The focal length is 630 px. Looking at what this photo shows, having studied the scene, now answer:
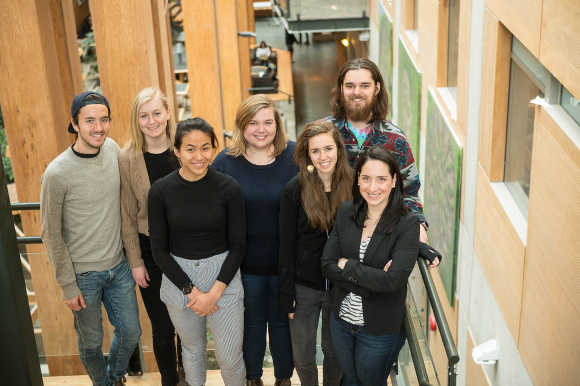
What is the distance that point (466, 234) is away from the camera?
5.77 metres

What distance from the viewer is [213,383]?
439cm

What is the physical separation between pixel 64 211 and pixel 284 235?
1196 mm

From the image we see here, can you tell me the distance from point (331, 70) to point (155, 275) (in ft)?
71.9

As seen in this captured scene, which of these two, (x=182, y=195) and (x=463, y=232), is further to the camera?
(x=463, y=232)

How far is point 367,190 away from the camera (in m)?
3.01

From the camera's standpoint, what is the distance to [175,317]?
11.4 ft

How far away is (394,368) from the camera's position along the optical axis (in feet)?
11.4

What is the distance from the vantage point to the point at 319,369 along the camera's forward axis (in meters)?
4.30

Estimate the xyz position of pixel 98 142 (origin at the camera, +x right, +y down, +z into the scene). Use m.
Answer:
(-1.02, -0.27, 3.33)

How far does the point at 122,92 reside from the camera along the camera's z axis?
18.9 feet

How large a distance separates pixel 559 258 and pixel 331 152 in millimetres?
1345

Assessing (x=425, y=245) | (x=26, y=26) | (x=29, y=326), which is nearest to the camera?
(x=29, y=326)

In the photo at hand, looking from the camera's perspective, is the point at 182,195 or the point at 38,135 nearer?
the point at 182,195

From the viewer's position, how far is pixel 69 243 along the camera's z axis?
344cm

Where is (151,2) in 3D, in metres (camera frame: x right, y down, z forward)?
(-1.56, -2.14, 7.05)

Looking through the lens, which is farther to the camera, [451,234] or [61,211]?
[451,234]

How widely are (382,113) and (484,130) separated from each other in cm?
177

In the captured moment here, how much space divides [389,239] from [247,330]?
116 cm

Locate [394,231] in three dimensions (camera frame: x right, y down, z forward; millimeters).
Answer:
(497, 181, 2975)

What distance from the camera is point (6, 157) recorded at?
47.4 ft

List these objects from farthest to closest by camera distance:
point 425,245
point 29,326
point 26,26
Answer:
point 26,26 > point 425,245 > point 29,326

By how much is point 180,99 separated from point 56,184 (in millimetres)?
16324
